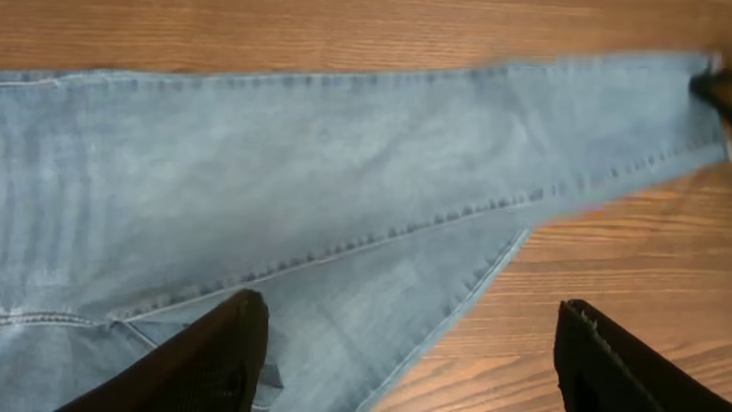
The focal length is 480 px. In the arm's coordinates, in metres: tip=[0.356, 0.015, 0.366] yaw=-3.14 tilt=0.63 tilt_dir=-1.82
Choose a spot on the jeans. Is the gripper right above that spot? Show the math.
Jeans: at (310, 175)
Going straight down, the gripper lands at: (341, 238)
Gap right in the image ≈ -0.031 m
Gap up in the image ≈ 0.060 m
Image right, in the arm's axes = (cos(yaw), sin(yaw)) = (cos(-3.14), sin(-3.14)) = (-1.000, -0.002)
Image up, in the arm's axes = (-sin(yaw), cos(yaw)) = (0.002, -1.000)
Move = gap right · image right + gap up · image up = -0.031 · (-1.000, -0.002) + 0.060 · (0.002, -1.000) = (0.031, -0.060) m
Target = tip + move = (0.356, 0.015) + (0.031, -0.060) = (0.387, -0.045) m
Length of the move = √(0.031² + (-0.060)²) = 0.068 m
Lined up (within 0.02 m)? 0.068 ≥ 0.02, so no
